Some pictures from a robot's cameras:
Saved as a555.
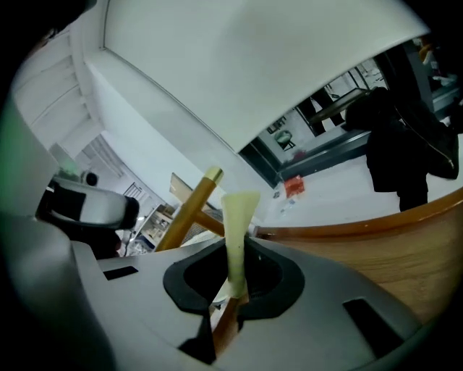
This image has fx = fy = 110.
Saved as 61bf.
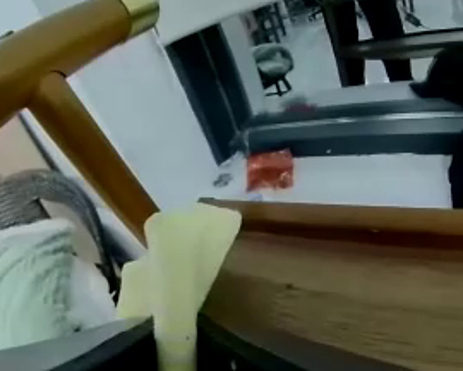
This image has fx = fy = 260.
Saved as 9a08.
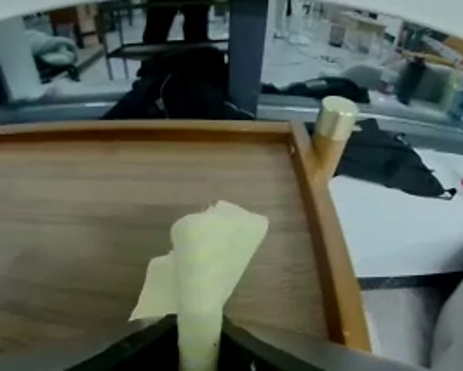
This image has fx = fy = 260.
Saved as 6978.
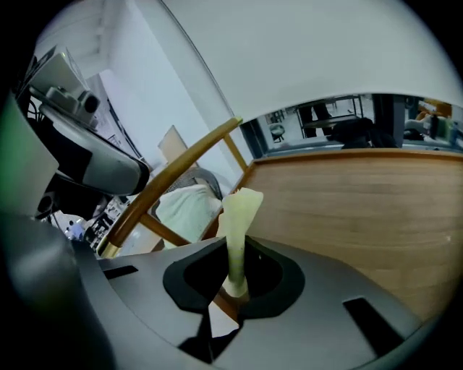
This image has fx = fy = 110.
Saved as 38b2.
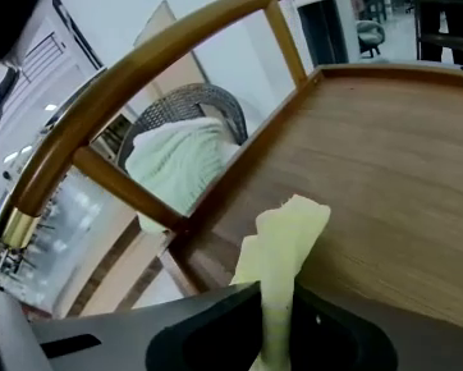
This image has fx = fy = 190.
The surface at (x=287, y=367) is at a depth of 9 centimetres.
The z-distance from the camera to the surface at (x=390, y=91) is 14 centimetres.
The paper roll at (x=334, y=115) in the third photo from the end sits 17 centimetres from the camera.
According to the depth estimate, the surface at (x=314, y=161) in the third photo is 17 centimetres from the camera.
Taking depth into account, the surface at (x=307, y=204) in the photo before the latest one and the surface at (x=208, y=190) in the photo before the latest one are 70 centimetres apart.
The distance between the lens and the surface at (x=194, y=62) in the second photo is 60 centimetres.
